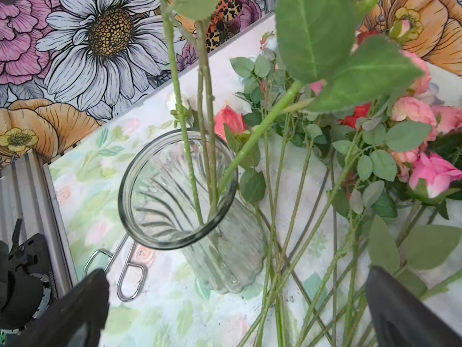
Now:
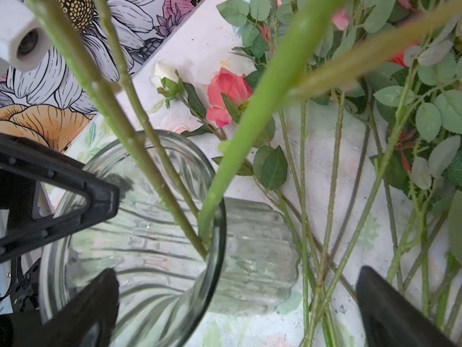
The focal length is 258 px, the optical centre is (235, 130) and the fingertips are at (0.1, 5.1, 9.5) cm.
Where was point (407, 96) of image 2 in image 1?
[353, 149]
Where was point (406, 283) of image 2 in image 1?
[339, 281]
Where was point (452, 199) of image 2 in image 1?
[373, 219]
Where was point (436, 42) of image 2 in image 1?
[375, 116]
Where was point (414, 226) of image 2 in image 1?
[349, 238]
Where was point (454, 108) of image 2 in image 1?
[381, 161]
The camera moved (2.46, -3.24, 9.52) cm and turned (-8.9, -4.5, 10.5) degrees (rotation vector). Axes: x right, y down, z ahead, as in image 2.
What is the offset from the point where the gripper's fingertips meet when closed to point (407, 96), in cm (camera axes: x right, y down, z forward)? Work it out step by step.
In image 1: (353, 149)
Lens distortion: small
Without the rotation = (353, 149) rotated by (8.9, 4.5, -10.5) degrees = (377, 84)
Shift in x = 377 - 407 = -30 px
Pixels from centre = 377 - 235 = 142 px
Depth = (focal length * move right - pixels from centre * move ahead) / shift = (258 * 2.46 - 142 * 9.52) / (-30) = (634.68 - 1351.84) / (-30) = -717.16 / (-30) = 23.9 cm
Right of the camera ≈ 16.0 cm
Down from the camera ≈ -2.9 cm
From the fingertips = (right, down, depth) - fingertips = (16.0, -2.9, 23.9) - (0.1, 5.1, 9.5) = (15.9, -8.0, 14.4) cm
Would closing now pinch that exact spot? no
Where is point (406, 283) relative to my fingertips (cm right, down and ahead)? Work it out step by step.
In image 1: (339, 281)
Lens distortion: small
Without the rotation = (339, 281) rotated by (8.9, 4.5, -10.5) degrees = (377, 214)
Shift in y = 214 - 283 = -69 px
Pixels from centre = 214 - 130 = 84 px
Depth = (focal length * move down - pixels from centre * move ahead) / shift = (258 * (-3.24) - 84 * 9.52) / (-69) = (-835.92 - 799.68) / (-69) = -1635.6 / (-69) = 23.7 cm
Right of the camera ≈ 15.7 cm
Down from the camera ≈ 13.0 cm
From the fingertips = (right, down, depth) - fingertips = (15.7, 13.0, 23.7) - (0.1, 5.1, 9.5) = (15.6, 7.9, 14.2) cm
Would closing now pinch that exact spot? no
